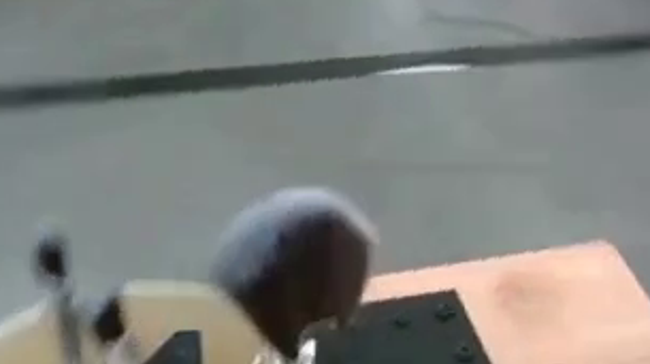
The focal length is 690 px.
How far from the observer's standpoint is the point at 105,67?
5.394ft

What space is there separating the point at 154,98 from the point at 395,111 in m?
0.576

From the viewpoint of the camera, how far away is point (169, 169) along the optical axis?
148.0cm

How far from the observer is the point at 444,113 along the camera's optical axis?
176.8 cm

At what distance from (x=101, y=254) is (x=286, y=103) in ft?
1.996

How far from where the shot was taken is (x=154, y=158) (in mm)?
1489

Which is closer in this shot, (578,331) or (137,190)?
(578,331)

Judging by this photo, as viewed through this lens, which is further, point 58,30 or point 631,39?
point 631,39

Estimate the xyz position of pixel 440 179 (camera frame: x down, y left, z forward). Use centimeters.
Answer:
(-0.2, -24.8, 162.5)

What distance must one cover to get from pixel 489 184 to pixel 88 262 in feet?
2.961

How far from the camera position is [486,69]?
6.284 feet

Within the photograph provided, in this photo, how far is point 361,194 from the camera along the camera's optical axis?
5.064 ft

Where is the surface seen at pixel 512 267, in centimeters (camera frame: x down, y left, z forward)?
(4.2, -8.9, 35.4)

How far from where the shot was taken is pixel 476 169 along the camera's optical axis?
5.471 feet

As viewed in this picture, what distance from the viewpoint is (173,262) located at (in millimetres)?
1329

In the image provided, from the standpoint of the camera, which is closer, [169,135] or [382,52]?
[169,135]

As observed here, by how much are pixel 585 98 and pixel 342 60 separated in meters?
0.622

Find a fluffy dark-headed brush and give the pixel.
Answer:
[297,265]
